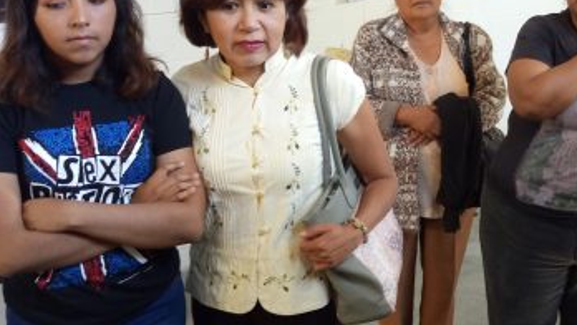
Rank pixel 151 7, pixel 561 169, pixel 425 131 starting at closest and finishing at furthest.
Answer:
1. pixel 561 169
2. pixel 425 131
3. pixel 151 7

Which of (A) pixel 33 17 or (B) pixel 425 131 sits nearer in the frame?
(A) pixel 33 17

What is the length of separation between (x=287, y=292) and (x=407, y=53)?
1.39m

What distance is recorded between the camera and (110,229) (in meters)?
1.75

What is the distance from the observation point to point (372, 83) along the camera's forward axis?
309cm

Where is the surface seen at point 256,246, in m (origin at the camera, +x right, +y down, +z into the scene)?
(-0.07, 0.18, 1.89)

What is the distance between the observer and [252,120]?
1881mm

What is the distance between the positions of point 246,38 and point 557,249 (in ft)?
3.85

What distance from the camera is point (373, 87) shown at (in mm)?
3080

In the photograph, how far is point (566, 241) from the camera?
8.05ft

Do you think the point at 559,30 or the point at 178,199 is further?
the point at 559,30

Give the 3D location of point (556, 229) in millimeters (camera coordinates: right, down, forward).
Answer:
(757, 189, 2453)

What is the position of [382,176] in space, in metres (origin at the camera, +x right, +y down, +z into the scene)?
(0.21, 0.03, 2.02)

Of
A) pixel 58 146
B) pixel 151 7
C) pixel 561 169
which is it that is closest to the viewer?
pixel 58 146

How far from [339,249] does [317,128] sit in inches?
10.2

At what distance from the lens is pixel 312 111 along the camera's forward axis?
1902mm

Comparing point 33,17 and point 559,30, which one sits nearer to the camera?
point 33,17

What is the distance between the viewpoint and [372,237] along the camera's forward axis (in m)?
2.01

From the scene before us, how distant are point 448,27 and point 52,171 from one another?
1.79 meters

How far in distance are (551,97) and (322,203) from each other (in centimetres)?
77

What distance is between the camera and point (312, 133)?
1.90m

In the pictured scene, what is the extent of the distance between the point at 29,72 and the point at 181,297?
0.58m

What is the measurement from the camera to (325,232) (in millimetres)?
1859
